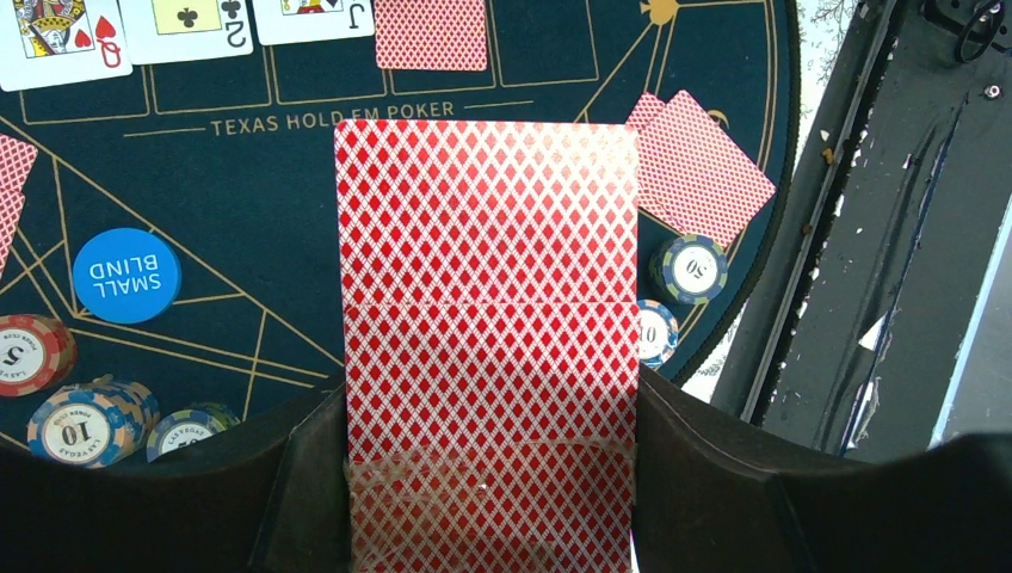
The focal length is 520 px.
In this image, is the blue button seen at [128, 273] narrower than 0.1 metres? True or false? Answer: true
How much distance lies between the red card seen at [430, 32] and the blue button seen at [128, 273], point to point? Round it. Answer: 0.21 metres
